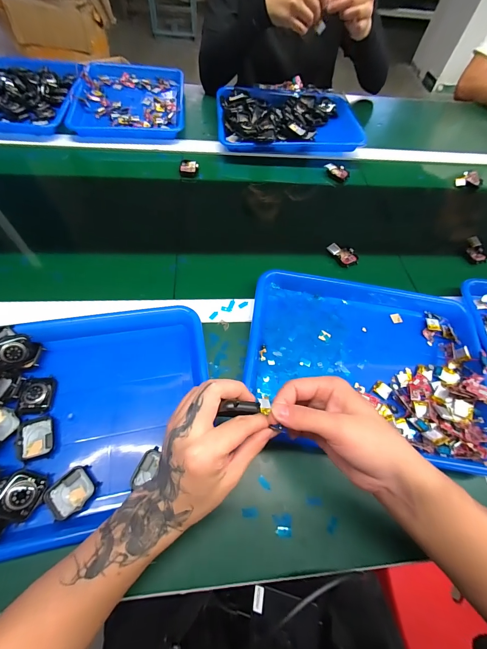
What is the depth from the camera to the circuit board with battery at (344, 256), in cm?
51.9
